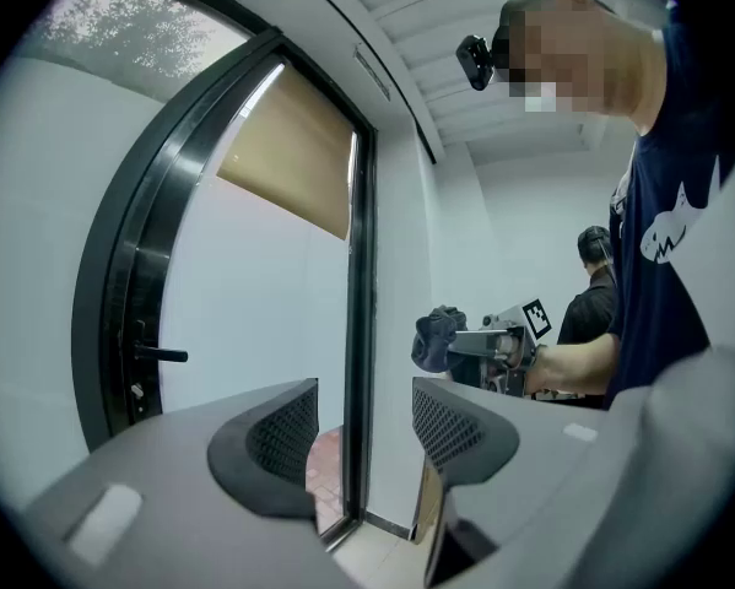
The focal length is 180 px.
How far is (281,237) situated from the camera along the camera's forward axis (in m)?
0.562

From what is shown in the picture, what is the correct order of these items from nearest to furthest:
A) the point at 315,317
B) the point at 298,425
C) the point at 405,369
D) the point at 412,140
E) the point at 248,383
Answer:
the point at 298,425 < the point at 248,383 < the point at 315,317 < the point at 405,369 < the point at 412,140

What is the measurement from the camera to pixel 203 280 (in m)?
0.364

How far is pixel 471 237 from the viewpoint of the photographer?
47.17 inches

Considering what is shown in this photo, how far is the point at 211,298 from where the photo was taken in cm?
38.1

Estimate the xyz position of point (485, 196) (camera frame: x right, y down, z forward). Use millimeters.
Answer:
(1030, -851, 1361)

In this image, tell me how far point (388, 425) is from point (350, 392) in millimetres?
251

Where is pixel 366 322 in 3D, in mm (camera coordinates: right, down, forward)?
(-5, 129, 857)

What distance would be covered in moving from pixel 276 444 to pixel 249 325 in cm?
48.8

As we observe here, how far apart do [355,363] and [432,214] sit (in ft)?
2.917

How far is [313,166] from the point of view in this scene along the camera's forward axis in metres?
0.666

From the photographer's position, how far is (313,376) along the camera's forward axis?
0.630 m

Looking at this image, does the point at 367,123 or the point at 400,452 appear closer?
the point at 400,452

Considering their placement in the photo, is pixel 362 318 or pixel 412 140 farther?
pixel 412 140

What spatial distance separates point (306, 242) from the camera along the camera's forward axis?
2.119ft

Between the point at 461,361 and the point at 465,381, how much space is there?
0.102 ft

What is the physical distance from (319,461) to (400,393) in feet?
1.530

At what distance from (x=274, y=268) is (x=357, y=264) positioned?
0.432m

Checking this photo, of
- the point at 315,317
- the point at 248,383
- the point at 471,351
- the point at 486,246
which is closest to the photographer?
the point at 471,351

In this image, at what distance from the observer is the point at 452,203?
1292 mm

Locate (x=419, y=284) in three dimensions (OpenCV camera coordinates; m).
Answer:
(0.235, -0.048, 0.827)

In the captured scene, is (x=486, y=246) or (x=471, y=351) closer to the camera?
(x=471, y=351)

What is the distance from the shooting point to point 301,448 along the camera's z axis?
0.287 ft
